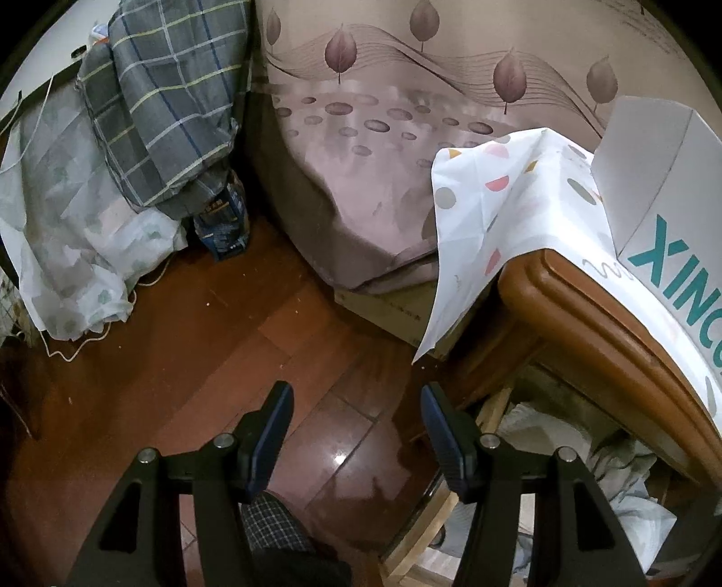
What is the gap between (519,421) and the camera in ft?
0.754

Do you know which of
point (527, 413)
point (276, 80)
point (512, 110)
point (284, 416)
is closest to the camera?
point (284, 416)

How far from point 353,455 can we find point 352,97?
0.659 metres

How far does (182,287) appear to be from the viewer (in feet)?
2.270

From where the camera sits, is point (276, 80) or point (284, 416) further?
point (276, 80)

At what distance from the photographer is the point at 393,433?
510mm

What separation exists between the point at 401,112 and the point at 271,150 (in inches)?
13.51

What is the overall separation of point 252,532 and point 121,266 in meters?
0.756

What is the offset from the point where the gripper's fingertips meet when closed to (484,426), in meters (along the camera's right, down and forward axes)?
(0.112, 0.067, 0.081)

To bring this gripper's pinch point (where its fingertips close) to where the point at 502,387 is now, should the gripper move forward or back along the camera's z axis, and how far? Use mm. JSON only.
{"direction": "forward", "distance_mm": 97}

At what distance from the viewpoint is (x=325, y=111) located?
41.0 centimetres

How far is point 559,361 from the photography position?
0.151 metres

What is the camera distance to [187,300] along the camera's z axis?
2.192 ft

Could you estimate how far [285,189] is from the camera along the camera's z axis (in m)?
0.615

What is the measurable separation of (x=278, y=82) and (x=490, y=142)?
1.328 feet

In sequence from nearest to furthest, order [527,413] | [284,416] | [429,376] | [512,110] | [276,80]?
[284,416] → [527,413] → [512,110] → [276,80] → [429,376]

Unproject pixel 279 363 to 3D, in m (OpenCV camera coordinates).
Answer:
(-0.172, 0.115, 0.583)

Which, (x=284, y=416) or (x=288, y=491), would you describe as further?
(x=288, y=491)

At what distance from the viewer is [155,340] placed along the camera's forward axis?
0.594 m

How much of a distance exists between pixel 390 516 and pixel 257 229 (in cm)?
85.9

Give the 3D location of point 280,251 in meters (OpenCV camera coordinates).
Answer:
(-0.223, -0.173, 0.773)

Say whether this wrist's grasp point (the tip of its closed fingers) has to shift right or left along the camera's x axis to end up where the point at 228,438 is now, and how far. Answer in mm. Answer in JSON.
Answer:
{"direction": "left", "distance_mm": 41}

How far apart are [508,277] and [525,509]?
224mm

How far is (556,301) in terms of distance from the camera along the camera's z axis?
102 mm

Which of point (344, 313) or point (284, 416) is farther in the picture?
point (344, 313)

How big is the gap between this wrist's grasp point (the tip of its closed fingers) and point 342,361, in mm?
470

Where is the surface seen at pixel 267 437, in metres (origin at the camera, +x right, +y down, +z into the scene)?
(-0.030, 0.041, 0.081)
